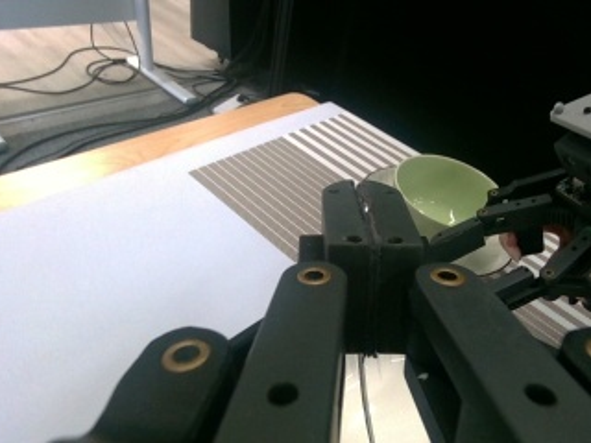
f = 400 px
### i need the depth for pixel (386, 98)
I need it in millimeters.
roughly 1457 mm

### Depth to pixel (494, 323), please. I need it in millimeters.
roughly 60 mm

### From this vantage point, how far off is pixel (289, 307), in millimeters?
roughly 68 mm

